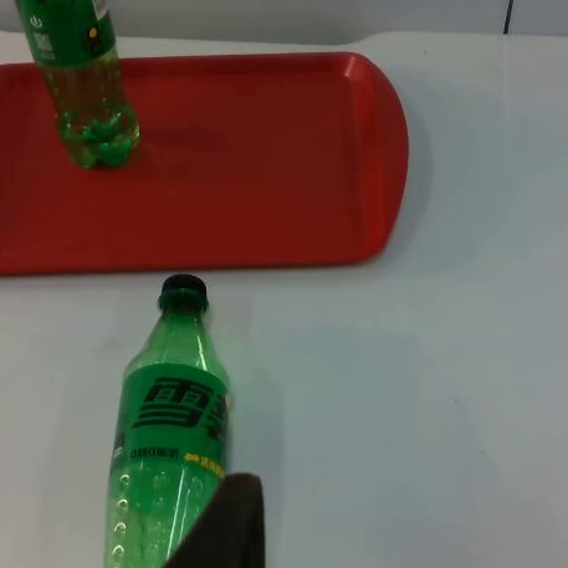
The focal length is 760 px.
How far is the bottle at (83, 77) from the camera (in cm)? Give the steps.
Actual size: about 5.4 cm
Edge pixels: (47, 86), (120, 69)
Size in the image = sqrt((120 - 47)^2 + (86 - 69)^2) = 75 px
Distance = focal length * actual size / size in the image = 760 * 5.4 / 75 = 54.7 cm
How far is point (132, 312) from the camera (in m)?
0.515
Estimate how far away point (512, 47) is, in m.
0.709
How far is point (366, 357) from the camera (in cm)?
48.1
